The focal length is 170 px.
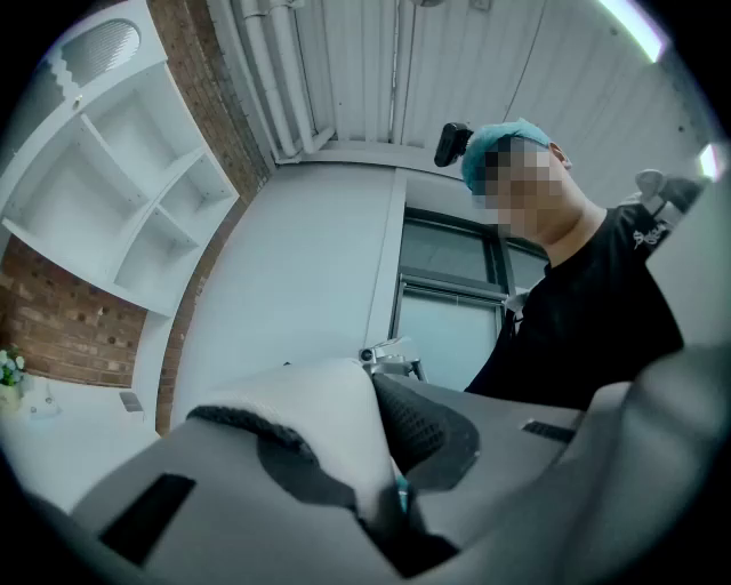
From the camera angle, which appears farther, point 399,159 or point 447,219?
point 447,219

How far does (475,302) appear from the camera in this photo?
1162 mm

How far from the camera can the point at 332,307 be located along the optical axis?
0.81 metres

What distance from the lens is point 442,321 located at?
113.2cm

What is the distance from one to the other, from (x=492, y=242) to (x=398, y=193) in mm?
1066

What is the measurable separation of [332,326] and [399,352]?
581mm

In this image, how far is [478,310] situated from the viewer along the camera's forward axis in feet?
3.83

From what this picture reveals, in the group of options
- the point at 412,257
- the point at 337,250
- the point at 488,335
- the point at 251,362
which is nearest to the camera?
the point at 251,362

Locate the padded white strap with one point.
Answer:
(332,429)

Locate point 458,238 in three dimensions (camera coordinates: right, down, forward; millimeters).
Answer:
(878, -506, 1483)

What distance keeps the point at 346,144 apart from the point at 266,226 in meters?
0.96

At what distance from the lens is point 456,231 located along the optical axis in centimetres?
148.7

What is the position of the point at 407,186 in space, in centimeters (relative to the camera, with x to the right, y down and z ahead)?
(33.6, -85.2, 125.7)

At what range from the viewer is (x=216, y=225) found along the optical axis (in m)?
0.62

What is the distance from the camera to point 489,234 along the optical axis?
1447 mm

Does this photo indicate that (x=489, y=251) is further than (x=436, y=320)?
Yes

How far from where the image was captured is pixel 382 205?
107.2 cm

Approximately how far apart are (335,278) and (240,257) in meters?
0.64
